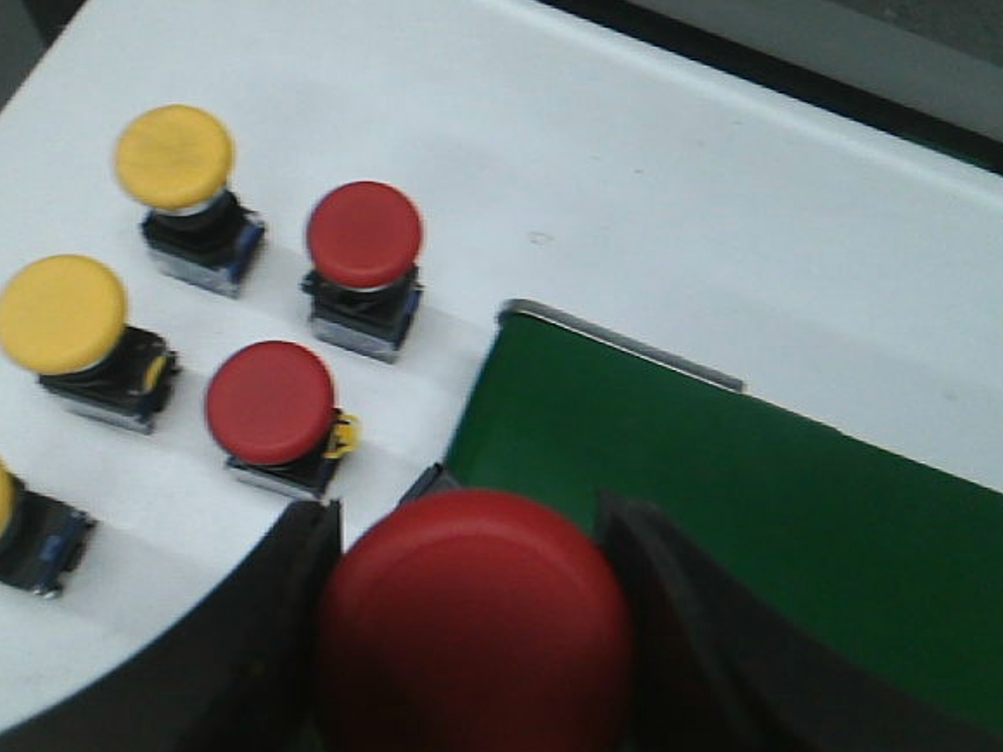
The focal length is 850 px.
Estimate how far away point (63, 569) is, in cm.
28.7
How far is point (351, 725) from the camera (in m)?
0.097
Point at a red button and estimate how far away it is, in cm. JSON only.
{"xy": [272, 393], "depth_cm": 24.9}
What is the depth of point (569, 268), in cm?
35.5
